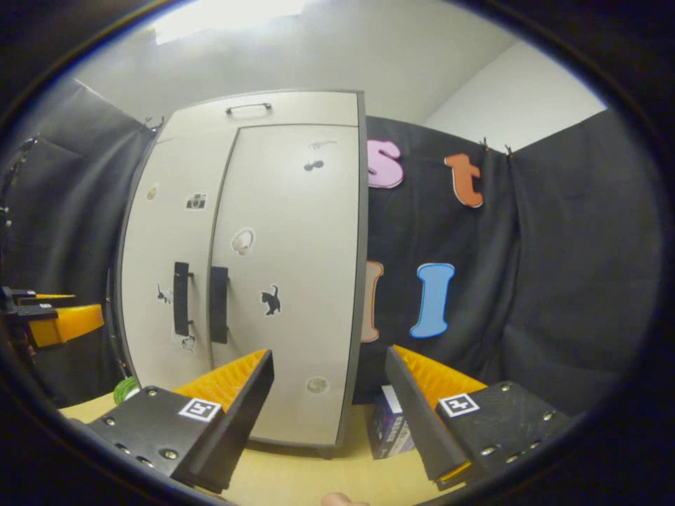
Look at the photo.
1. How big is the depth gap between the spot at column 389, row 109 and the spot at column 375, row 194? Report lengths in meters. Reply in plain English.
Seen from the camera, the spot at column 389, row 109 lies further off than the spot at column 375, row 194 by about 0.748 m.
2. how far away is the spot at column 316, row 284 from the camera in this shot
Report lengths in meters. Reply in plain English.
The spot at column 316, row 284 is at a depth of 0.359 m.
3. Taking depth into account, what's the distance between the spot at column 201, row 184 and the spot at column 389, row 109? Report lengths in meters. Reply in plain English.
A straight line from the spot at column 201, row 184 to the spot at column 389, row 109 would be 1.760 m long.
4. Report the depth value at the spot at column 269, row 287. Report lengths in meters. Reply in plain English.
The camera is separated from the spot at column 269, row 287 by 0.355 m.
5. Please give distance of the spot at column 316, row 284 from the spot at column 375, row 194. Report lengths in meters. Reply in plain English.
distance from the spot at column 316, row 284 to the spot at column 375, row 194 is roughly 0.481 m
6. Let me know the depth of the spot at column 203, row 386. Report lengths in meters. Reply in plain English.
In this image, the depth of the spot at column 203, row 386 is roughly 0.082 m.
